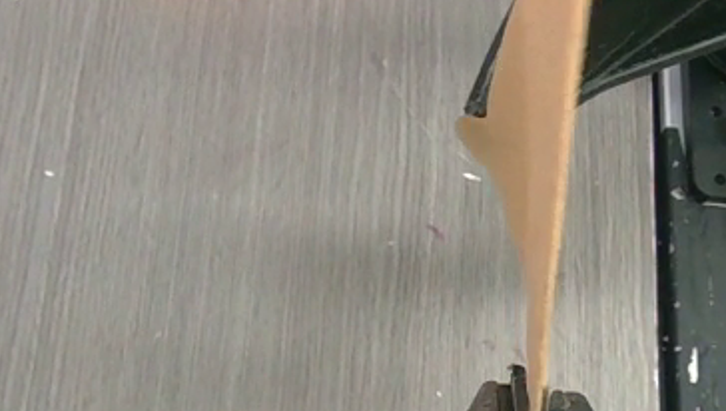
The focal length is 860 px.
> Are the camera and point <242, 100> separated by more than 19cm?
yes
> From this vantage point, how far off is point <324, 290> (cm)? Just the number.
41.6
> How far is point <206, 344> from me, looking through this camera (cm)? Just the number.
40.6
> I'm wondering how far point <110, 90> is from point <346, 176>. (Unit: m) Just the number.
0.118
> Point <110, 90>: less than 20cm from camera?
no
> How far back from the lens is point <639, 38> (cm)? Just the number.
17.5
